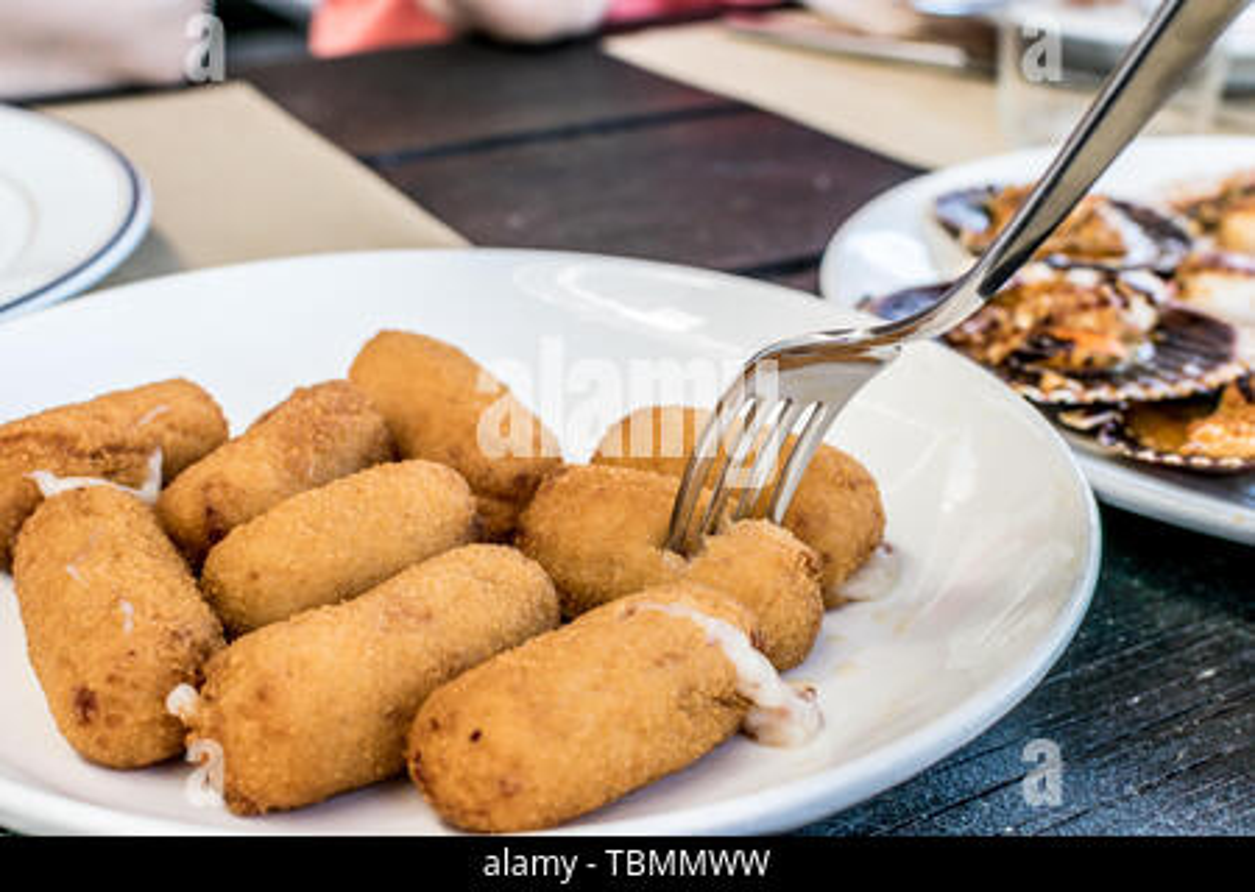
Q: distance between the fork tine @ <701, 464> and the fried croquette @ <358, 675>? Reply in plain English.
The fork tine @ <701, 464> and the fried croquette @ <358, 675> sit about 0.09 meters from each other.

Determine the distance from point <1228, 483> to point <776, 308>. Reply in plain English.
distance from point <1228, 483> to point <776, 308> is roughly 0.13 meters

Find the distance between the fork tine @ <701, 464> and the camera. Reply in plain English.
The camera depth at the fork tine @ <701, 464> is 0.44 meters.

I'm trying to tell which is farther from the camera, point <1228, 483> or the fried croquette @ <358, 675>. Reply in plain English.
Looking at point <1228, 483> and the fried croquette @ <358, 675>, the one further back is point <1228, 483>.

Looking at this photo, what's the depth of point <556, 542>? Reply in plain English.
Point <556, 542> has a depth from the camera of 0.46 meters.

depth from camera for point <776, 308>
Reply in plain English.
In this image, the depth of point <776, 308> is roughly 0.56 meters.

